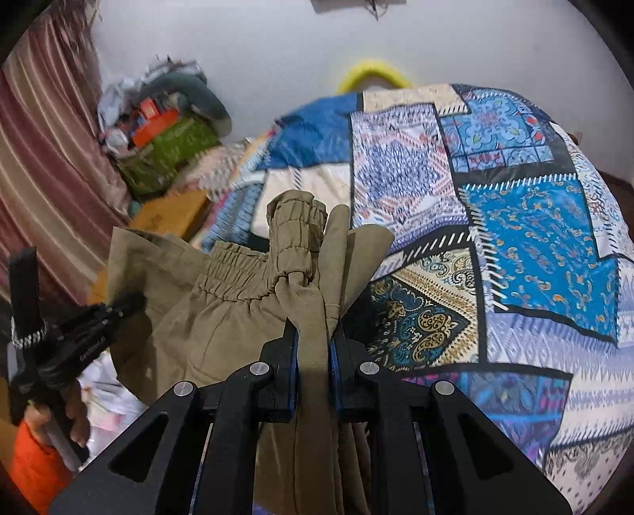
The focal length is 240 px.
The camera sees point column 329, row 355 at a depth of 10 cm.
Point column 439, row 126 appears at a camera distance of 34 cm.
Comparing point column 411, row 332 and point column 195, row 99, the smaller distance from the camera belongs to point column 411, row 332.
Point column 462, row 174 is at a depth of 32 cm.
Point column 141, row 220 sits 63 cm from the camera.
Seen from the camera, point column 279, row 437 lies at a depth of 8 cm.
